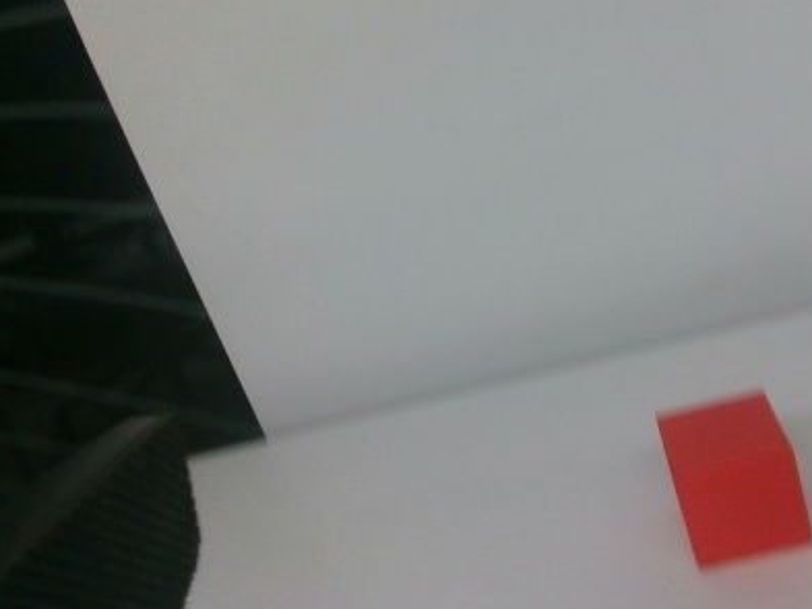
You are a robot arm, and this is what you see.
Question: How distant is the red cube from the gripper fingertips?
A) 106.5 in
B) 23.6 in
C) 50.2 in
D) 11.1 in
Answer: D)

